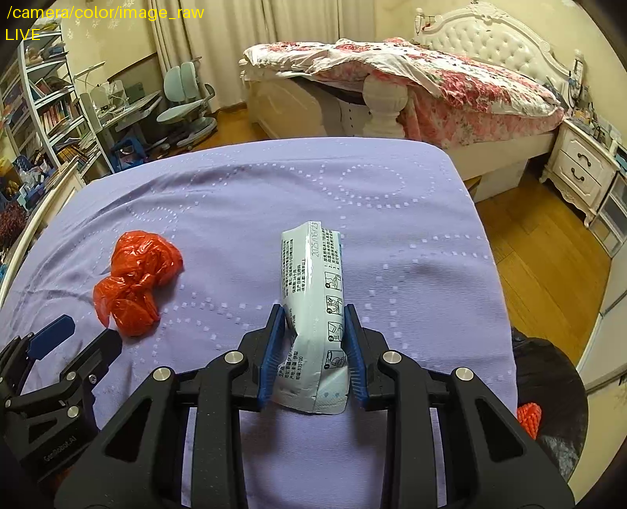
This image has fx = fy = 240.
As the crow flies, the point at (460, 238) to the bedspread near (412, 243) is 3.9 cm.
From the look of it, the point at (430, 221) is 16.0 cm from the camera.
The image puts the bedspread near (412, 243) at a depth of 15.0 cm.
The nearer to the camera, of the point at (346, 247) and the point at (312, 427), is the point at (312, 427).
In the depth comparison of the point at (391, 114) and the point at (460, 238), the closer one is the point at (460, 238).
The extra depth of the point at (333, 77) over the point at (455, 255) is 31.3 cm.
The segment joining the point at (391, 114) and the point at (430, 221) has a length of 37.2 cm.
